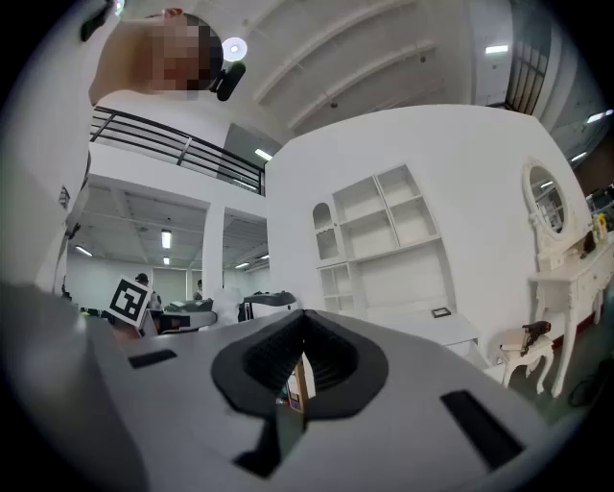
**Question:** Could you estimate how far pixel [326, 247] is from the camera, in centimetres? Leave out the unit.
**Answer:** 123.5

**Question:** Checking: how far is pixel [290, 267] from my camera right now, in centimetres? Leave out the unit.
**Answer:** 192.8

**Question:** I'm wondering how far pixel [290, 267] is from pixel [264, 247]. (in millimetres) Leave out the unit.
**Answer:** 2739

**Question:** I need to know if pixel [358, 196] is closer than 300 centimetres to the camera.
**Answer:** yes

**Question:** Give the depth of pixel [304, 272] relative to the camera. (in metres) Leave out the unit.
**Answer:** 1.747

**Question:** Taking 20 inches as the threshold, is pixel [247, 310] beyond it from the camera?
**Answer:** yes

